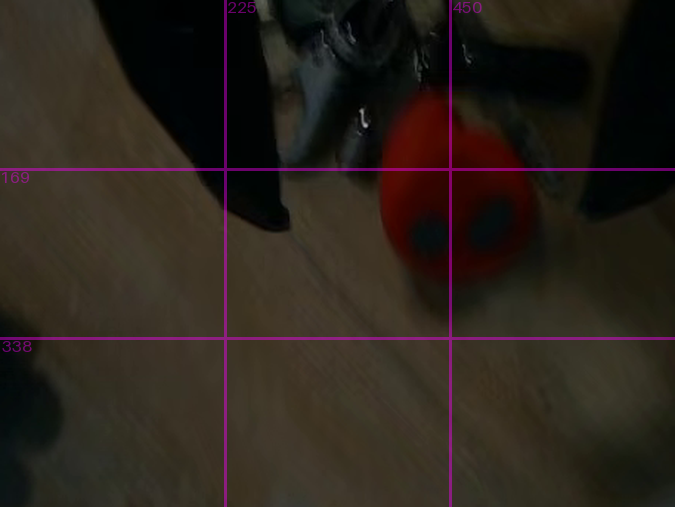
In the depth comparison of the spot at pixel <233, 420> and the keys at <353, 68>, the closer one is the keys at <353, 68>.
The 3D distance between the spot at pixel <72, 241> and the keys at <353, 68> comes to 11 cm.
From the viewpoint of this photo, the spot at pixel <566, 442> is 16 cm away.
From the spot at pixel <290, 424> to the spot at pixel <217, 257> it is 6 cm.
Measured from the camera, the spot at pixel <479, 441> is 17 cm away.
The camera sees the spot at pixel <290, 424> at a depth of 18 cm.
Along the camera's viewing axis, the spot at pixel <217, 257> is 18 cm out.
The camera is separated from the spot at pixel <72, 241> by 19 cm.
